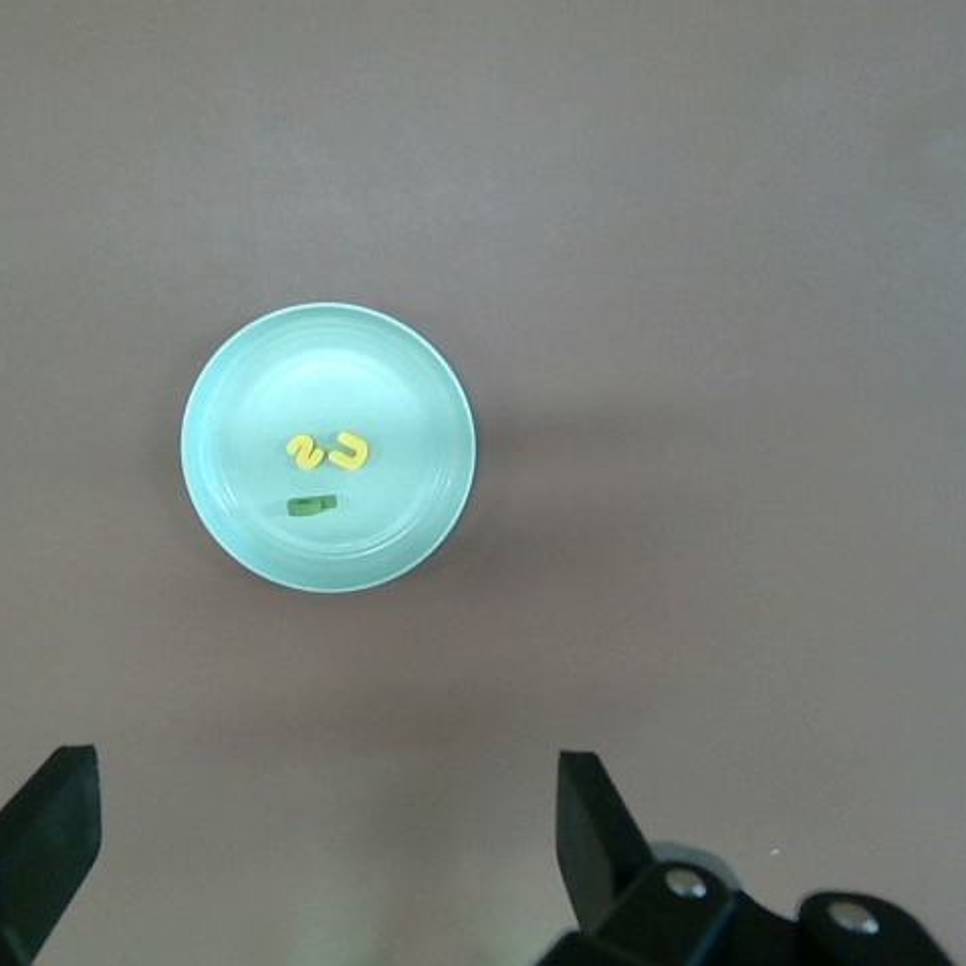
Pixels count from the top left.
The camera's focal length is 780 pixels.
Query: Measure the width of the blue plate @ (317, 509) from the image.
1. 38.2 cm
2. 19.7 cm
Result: 2
